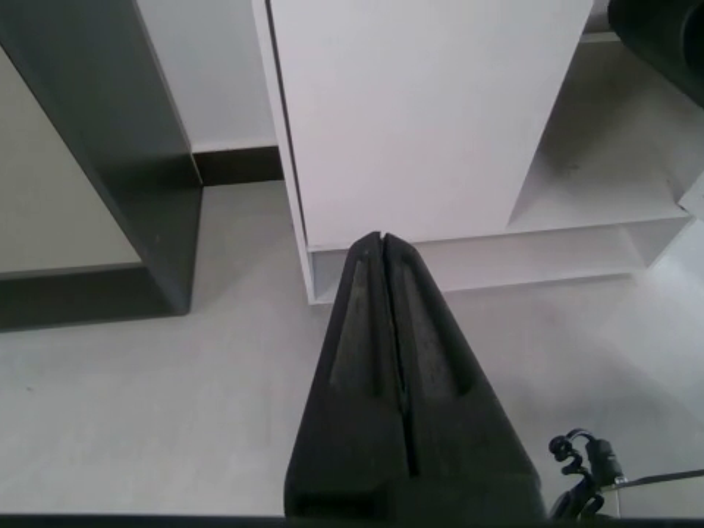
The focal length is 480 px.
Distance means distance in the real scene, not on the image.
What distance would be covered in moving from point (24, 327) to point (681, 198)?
85.7cm

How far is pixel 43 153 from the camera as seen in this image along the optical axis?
414mm

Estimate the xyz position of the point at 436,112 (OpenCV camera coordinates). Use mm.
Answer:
(74, -134, 426)

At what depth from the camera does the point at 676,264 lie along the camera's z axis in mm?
705

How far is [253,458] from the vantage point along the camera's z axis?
55.7cm

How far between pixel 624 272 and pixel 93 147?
67.3 centimetres

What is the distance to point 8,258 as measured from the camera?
52.1cm

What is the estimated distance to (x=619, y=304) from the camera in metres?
0.67

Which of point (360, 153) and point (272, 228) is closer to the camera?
point (360, 153)

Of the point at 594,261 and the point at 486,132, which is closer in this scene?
the point at 486,132

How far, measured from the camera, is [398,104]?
1.364 feet

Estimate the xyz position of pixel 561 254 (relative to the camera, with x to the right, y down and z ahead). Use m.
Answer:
(0.295, -0.013, 0.681)

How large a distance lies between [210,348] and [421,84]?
428mm

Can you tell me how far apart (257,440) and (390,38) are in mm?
455

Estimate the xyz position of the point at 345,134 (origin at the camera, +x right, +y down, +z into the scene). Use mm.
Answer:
(-6, -117, 435)

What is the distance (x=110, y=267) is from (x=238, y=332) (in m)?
0.18

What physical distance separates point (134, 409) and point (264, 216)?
0.34 metres

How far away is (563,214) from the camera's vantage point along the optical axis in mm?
579

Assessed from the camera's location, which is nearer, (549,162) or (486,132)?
(486,132)

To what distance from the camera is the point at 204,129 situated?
712mm

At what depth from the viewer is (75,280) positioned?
2.154ft

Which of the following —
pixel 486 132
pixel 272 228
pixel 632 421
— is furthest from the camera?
pixel 272 228

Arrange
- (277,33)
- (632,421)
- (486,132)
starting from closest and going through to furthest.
(277,33) < (486,132) < (632,421)
